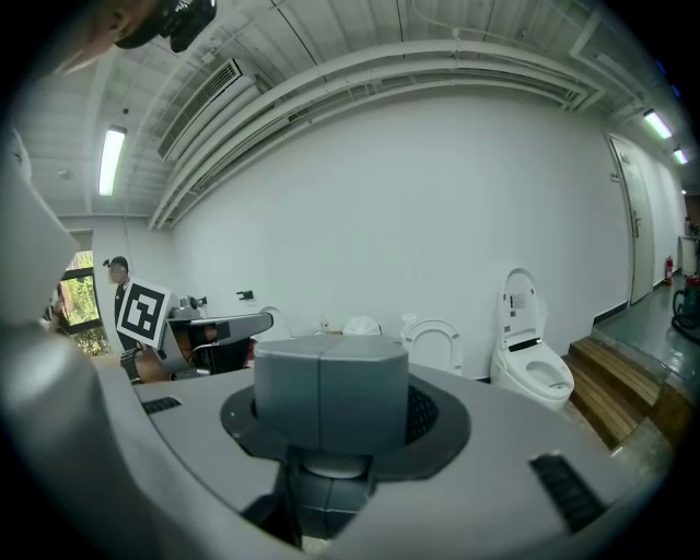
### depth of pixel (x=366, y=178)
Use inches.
I'd say 45.4 inches.

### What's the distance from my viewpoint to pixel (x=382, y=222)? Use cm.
About 116.7 centimeters.

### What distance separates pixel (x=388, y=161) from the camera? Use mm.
Around 1080 millimeters.

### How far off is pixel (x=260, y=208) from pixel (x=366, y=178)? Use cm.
108.9 centimeters or so.

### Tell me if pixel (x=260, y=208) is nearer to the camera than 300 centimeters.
Yes

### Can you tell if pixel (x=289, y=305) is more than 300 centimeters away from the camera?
No

